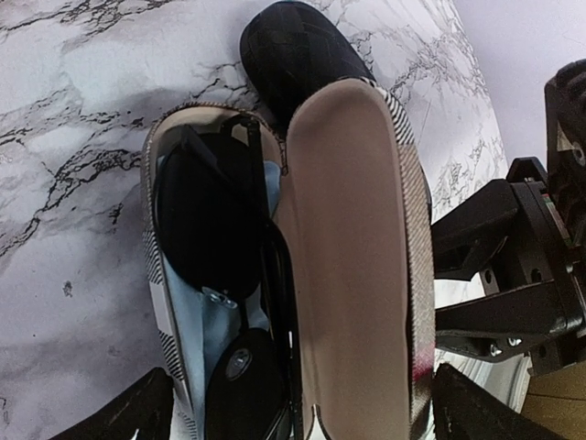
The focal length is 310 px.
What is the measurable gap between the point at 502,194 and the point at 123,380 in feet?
0.572

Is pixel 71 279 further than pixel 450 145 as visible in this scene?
No

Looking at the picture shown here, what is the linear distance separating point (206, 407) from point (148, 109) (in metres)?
0.112

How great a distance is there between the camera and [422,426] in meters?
0.082

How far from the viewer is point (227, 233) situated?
3.82 inches

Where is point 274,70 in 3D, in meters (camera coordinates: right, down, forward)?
(-0.010, -0.065, 0.118)

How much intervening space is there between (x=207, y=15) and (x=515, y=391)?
903 millimetres

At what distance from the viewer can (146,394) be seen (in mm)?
76

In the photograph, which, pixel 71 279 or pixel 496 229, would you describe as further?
pixel 496 229

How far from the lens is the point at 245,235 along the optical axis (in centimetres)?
10.0

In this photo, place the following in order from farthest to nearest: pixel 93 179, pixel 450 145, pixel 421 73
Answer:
pixel 450 145
pixel 421 73
pixel 93 179

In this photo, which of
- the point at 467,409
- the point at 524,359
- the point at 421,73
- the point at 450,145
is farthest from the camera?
the point at 524,359

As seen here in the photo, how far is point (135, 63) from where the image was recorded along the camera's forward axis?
102mm

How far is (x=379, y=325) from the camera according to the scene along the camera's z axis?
8.6cm

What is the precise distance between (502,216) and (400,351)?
0.078m

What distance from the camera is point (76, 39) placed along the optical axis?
0.278 ft

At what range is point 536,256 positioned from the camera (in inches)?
4.04

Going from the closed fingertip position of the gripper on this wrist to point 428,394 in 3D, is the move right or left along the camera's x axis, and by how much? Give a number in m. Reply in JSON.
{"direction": "right", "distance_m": 0.040}

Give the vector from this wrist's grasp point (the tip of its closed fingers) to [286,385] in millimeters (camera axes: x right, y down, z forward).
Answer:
(-5, 0, 1)

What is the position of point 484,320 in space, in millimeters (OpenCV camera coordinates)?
(70, 35, 99)

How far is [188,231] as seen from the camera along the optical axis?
0.296ft

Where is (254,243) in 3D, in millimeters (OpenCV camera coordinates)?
(-15, 6, 102)

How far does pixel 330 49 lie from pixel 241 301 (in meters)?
0.109

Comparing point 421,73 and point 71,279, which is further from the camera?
point 421,73

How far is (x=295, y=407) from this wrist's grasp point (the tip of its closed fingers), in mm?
9

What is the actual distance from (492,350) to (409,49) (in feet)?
0.893

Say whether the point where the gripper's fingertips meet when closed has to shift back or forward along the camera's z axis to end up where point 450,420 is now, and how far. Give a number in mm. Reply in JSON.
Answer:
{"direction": "back", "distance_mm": 17}
